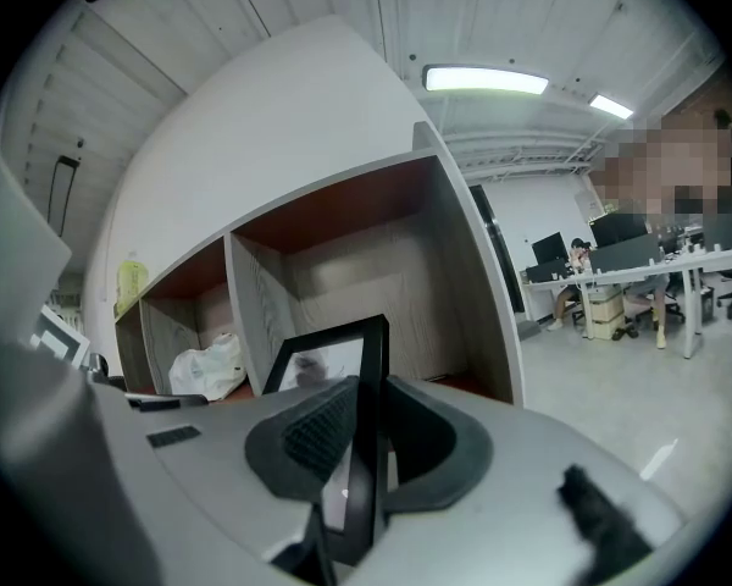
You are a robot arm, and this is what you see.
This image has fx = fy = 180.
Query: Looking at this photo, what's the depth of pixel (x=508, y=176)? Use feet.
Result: 8.3
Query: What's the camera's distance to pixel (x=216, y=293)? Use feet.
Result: 1.1
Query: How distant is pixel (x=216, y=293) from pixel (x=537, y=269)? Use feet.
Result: 10.9
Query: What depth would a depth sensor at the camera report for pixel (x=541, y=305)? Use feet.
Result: 7.7
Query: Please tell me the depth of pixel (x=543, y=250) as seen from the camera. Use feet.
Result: 6.5
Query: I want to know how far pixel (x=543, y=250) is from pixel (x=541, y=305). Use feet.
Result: 3.2
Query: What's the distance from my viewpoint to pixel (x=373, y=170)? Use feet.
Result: 0.5
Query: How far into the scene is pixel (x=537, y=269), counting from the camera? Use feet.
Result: 6.8
